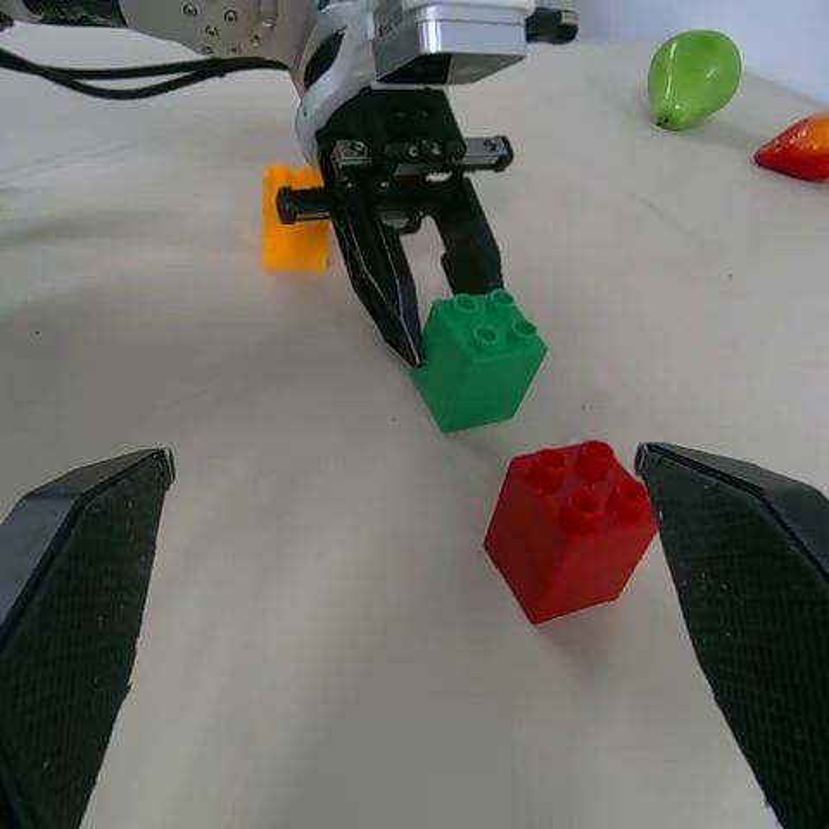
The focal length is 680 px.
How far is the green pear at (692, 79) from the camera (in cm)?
54.4
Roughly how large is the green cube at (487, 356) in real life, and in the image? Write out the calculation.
Physical size: about 5.1 cm
Edge pixels: (414, 371), (544, 345)
Size in pixels = sqrt((544 - 414)^2 + (371 - 345)^2) = 133 px
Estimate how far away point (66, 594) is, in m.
0.067
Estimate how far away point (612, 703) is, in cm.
17.7
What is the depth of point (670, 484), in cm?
9.6
